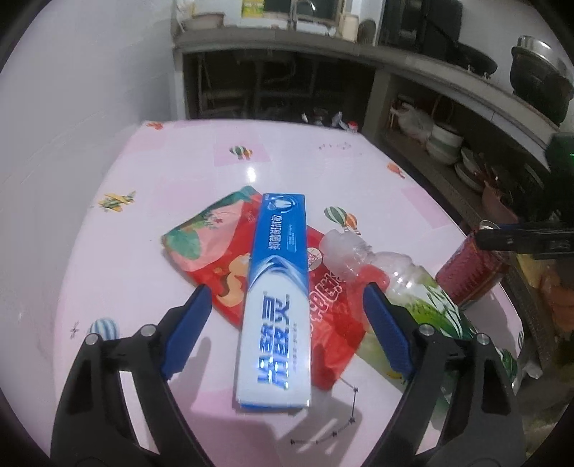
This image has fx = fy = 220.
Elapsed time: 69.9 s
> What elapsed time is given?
69.9 s
> Say which is nearer to the lens: the spot at column 151, row 75 or the pink table at column 144, row 252. Reply in plain English.
Of the pink table at column 144, row 252 and the spot at column 151, row 75, the one nearer the lens is the pink table at column 144, row 252.
> Please determine whether the blue-and-white toothpaste box at column 278, row 305 is closer to the camera than the spot at column 212, row 252. Return a boolean.
true
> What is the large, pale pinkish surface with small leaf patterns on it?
A table top
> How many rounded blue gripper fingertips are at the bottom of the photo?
There are two rounded blue fingertips.
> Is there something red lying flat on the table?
Yes, something red is lying flat on the table.
